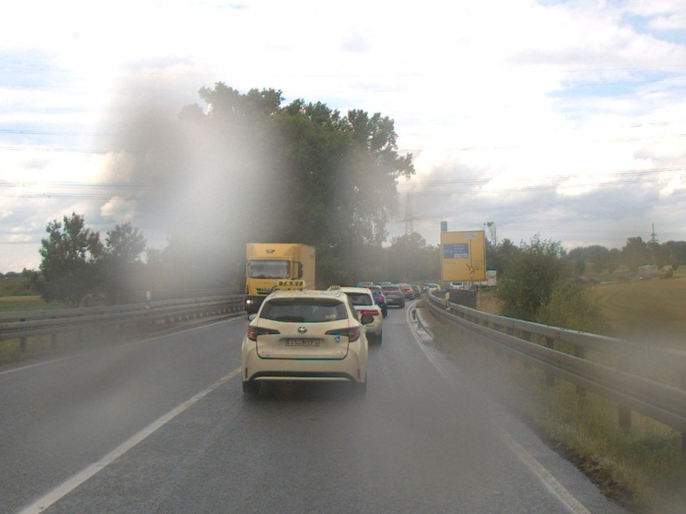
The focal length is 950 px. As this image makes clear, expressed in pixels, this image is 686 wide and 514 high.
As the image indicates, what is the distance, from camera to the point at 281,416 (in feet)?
38.3

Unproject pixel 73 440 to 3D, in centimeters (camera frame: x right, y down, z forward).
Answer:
(-263, 171, 922)

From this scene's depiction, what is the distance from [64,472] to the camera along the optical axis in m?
7.80

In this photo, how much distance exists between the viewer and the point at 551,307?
24.6m

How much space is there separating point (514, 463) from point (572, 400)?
348cm

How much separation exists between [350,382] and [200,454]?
3.97 m

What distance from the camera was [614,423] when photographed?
10.1m

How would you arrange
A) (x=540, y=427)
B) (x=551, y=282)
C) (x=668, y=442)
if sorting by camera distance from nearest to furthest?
(x=668, y=442) < (x=540, y=427) < (x=551, y=282)

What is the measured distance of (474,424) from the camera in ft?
34.3

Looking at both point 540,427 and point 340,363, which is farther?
point 340,363

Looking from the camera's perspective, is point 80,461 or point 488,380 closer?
point 80,461

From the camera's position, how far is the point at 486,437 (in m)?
9.61

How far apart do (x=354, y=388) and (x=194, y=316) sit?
87.4 ft

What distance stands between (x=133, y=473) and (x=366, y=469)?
6.31ft

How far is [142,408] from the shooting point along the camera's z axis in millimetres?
11739

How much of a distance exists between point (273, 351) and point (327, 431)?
253 centimetres

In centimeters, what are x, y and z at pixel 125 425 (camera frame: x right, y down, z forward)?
(-235, 174, 1022)

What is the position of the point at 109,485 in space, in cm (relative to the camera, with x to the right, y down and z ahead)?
(-177, 165, 714)

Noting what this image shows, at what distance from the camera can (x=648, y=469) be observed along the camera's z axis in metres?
7.46

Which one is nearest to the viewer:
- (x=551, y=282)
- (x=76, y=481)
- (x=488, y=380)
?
(x=76, y=481)

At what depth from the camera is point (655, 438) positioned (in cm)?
863

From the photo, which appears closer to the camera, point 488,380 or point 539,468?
point 539,468

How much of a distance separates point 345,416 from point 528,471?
3549 mm
